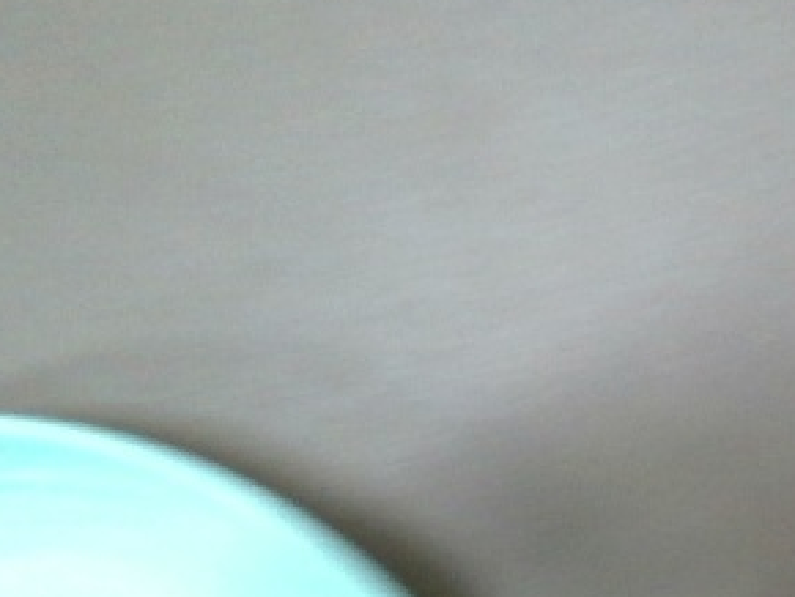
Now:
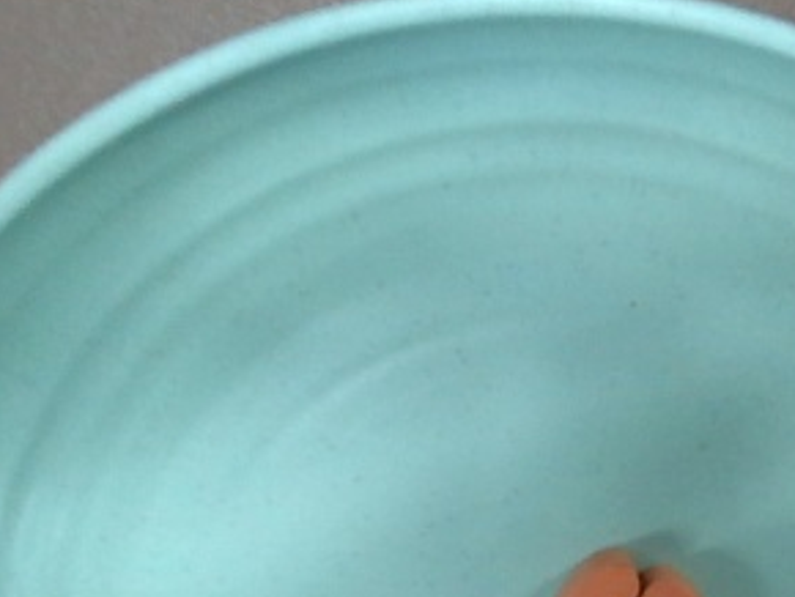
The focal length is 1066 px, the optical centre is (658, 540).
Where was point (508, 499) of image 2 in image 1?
out of view
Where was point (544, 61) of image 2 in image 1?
out of view
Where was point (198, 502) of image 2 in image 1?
out of view
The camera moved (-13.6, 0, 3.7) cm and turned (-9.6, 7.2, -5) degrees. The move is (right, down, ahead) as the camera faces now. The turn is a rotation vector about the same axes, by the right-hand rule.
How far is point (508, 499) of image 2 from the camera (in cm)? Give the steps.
Same point in image 1: out of view, so can't triangulate
Depth ≈ 15.4 cm
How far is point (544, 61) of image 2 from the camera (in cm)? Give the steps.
Same point in image 1: out of view, so can't triangulate
Depth ≈ 12.4 cm
